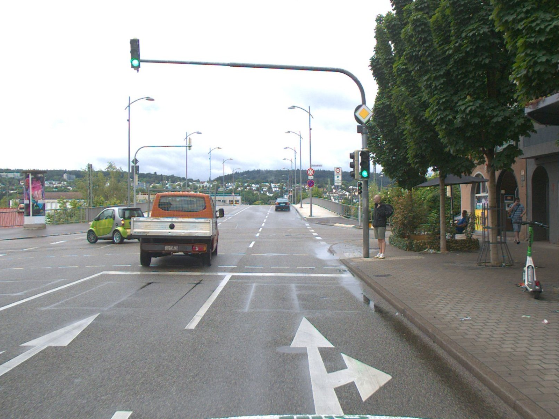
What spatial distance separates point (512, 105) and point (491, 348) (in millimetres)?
7728

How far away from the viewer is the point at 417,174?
73.3 feet

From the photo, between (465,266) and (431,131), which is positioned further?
(431,131)

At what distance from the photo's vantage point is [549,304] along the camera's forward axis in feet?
26.9

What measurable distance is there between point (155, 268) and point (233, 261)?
2592mm

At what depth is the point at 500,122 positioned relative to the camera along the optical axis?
41.9ft

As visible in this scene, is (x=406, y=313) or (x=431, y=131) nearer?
(x=406, y=313)

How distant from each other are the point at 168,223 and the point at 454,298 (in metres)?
7.37

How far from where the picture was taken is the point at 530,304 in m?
8.28

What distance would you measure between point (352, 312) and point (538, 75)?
473cm

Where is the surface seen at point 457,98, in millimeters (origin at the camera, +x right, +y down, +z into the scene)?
(4281, -2531, 13406)

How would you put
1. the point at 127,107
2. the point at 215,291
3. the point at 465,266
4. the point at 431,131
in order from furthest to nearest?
the point at 127,107, the point at 431,131, the point at 465,266, the point at 215,291

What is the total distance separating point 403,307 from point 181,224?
689 cm

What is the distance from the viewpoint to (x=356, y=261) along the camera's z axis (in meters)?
16.2

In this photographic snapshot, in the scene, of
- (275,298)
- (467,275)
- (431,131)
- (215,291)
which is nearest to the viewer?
(275,298)

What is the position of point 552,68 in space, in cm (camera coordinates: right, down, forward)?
(438, -215, 891)

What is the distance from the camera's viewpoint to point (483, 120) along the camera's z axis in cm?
1299

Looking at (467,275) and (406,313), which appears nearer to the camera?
(406,313)

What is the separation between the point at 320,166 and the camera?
46.2 metres

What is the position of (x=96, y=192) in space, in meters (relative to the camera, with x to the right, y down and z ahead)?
(-23.20, -2.08, 72.41)

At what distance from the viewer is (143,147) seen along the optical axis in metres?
43.1

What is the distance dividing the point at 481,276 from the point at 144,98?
33.9m

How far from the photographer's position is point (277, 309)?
8708mm
